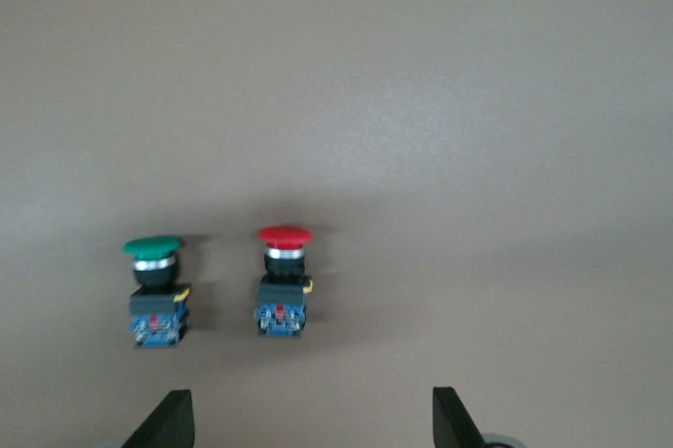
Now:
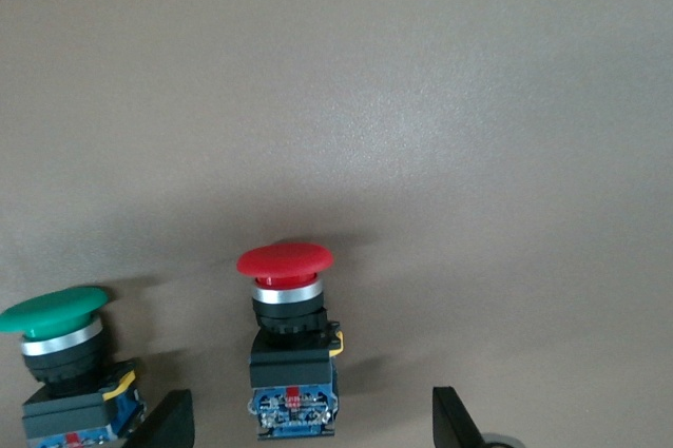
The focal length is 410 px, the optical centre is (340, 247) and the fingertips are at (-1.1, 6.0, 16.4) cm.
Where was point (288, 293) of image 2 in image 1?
[284, 253]
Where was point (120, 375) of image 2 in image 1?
[182, 289]
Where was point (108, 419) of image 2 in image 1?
[174, 310]
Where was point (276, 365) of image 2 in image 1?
[273, 291]
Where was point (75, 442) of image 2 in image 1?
[155, 320]
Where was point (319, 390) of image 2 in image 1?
[294, 309]
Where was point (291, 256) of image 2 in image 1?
[288, 233]
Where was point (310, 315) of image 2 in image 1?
[295, 267]
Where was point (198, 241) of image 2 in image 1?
[236, 218]
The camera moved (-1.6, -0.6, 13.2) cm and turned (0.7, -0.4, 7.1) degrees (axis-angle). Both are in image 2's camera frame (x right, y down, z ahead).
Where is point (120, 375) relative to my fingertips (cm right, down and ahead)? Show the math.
Match in image 1: (182, 289)
Lens distortion: small
Corrected for the turn = (182, 289) rotated by (-0.7, 0.4, -7.1) degrees = (192, 313)
Parallax in x = 192 - 120 = 72 px
Pixels from centre = 192 - 340 = -148 px
Depth = (focal length × move right - pixels from centre × move ahead) / parallax = (410 × (-1.6) - (-148) × 13.2) / 72 = (-656 - (-1953.6)) / 72 = 1297.6 / 72 = 18.0 cm
Right of the camera = (x - centre x) × depth / focal length = (120 - 340) × 18.0 / 410 = -9.7 cm
Down from the camera = (y - centre y) × depth / focal length = (375 - 247) × 18.0 / 410 = 5.6 cm
Offset = (right, down, depth) - fingertips = (-9.7, 5.6, 18.0) - (-1.1, 6.0, 16.4) = (-8.6, -0.4, 1.6) cm
Would closing now pinch that exact spot? no
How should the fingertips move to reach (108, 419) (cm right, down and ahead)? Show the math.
Match in image 1: (174, 310)
Lens distortion: small
Corrected for the turn = (174, 310) rotated by (-0.7, 0.4, -7.1) degrees = (186, 335)
Parallax in y = 335 - 419 = -84 px
Pixels from centre = 335 - 247 = 88 px
Depth = (focal length × move down - pixels from centre × move ahead) / parallax = (410 × (-0.6) - 88 × 13.2) / (-84) = (-246 - 1161.6) / (-84) = -1407.6 / (-84) = 16.8 cm
Right of the camera = (x - centre x) × depth / focal length = (108 - 340) × 16.8 / 410 = -9.5 cm
Down from the camera = (y - centre y) × depth / focal length = (419 - 247) × 16.8 / 410 = 7.0 cm
Offset = (right, down, depth) - fingertips = (-9.5, 7.0, 16.8) - (-1.1, 6.0, 16.4) = (-8.4, 1.0, 0.4) cm
Would closing now pinch that exact spot? no
